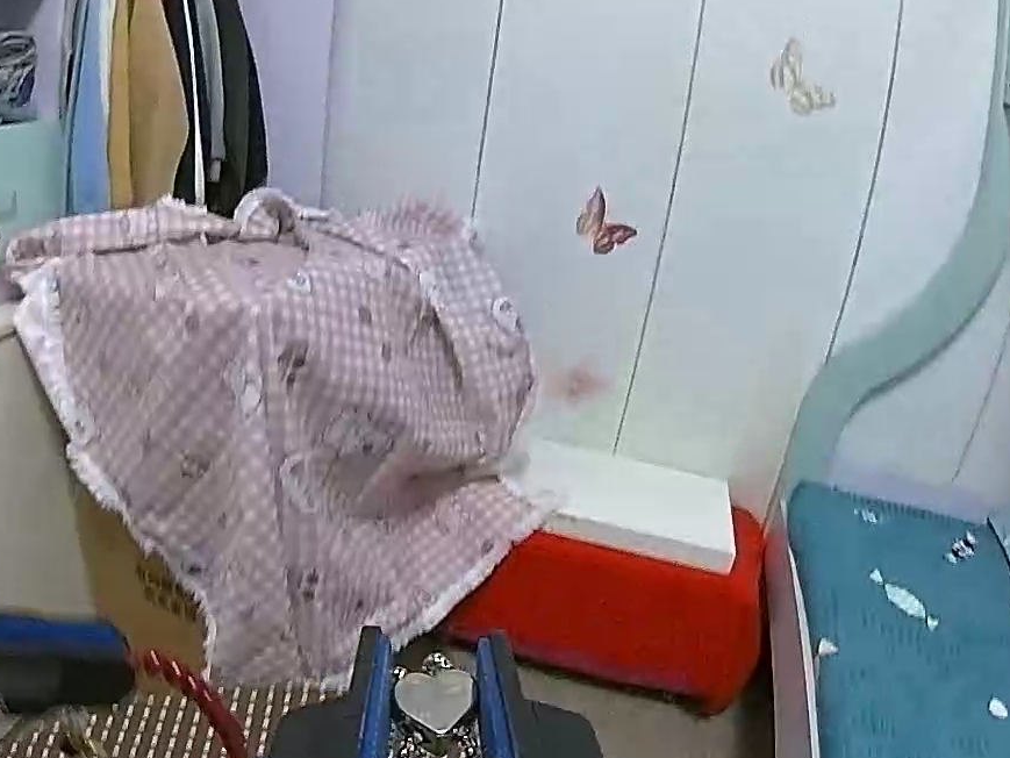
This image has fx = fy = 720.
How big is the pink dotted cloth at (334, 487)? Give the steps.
Physical size ≈ 76.9 cm
Edges: (226, 219), (397, 641)
Apparent size = sqrt((397 - 226)^2 + (641 - 219)^2) = 455 px
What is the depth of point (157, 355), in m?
0.89
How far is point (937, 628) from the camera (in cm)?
99.2
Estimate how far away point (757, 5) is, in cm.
105.2
